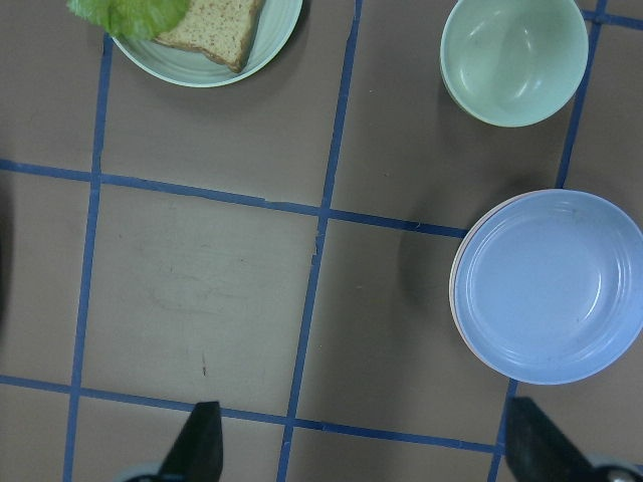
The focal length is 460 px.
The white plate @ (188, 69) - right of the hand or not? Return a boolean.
false

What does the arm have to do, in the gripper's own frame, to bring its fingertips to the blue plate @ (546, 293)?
right by 22.8 cm, down by 3.4 cm, forward by 34.2 cm

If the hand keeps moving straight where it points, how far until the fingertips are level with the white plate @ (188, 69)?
roughly 32.7 cm

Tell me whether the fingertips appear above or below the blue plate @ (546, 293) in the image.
below

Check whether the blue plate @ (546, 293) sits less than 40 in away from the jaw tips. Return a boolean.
true

